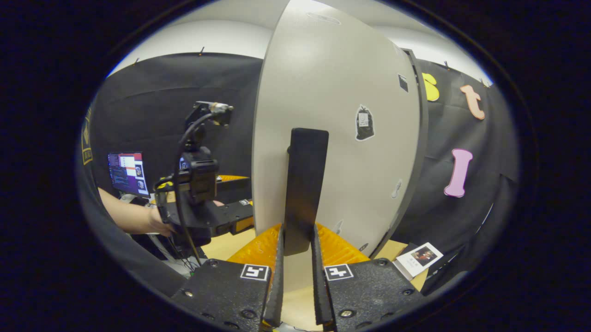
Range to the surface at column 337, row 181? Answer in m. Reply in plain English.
That's 0.156 m.

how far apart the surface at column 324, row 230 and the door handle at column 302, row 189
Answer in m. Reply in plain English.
That's roughly 0.053 m.

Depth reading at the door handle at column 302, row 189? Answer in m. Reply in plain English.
It's about 0.111 m away.

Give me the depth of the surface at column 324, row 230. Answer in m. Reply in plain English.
About 0.124 m from the camera.

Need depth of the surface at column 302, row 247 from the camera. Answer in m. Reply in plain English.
The depth is 0.129 m.

